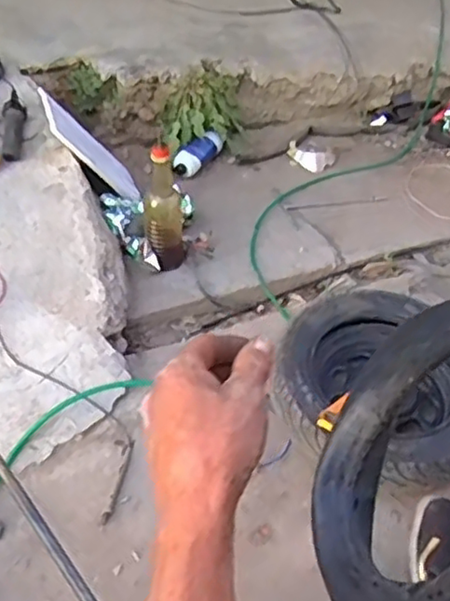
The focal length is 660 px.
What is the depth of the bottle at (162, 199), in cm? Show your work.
Edges: (158, 143), (166, 271)
Actual span ≈ 24.8 cm
Apparent span = √((166 − 158)² + (271 − 143)²) = 128 px
Distance from the camera = focal length × actual span / apparent span = 660 × 24.8 / 128 = 127.9 cm
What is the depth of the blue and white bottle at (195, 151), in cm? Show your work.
Edges: (175, 173), (219, 134)
Actual span ≈ 14.7 cm
Apparent span = √((219 − 175)² + (173 − 134)²) = 59 px
Distance from the camera = focal length × actual span / apparent span = 660 × 14.7 / 59 = 164.4 cm
